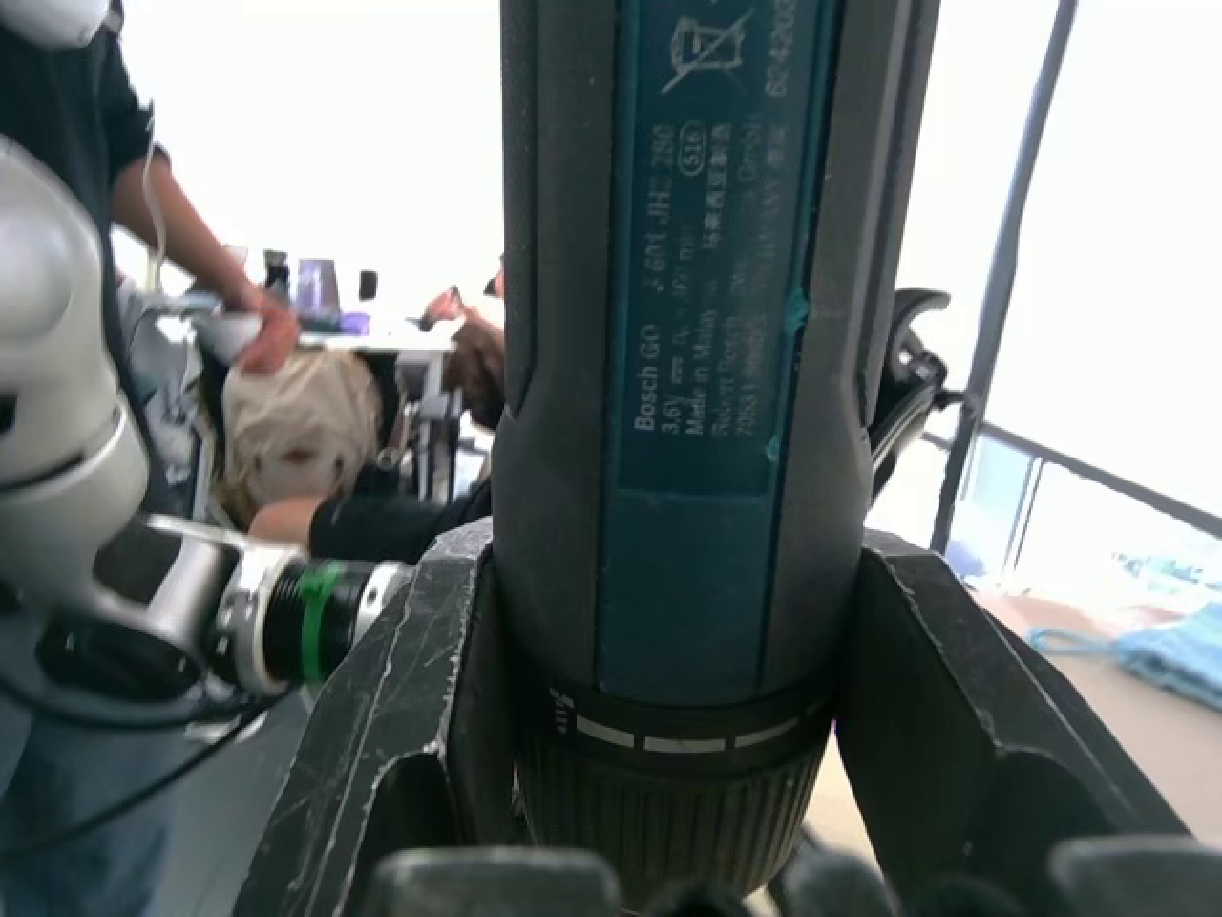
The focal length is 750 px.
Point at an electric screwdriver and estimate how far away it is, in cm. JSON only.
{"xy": [680, 459], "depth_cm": 6.3}
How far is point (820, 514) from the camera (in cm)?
6.8
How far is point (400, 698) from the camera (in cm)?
6.0
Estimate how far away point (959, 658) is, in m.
0.06
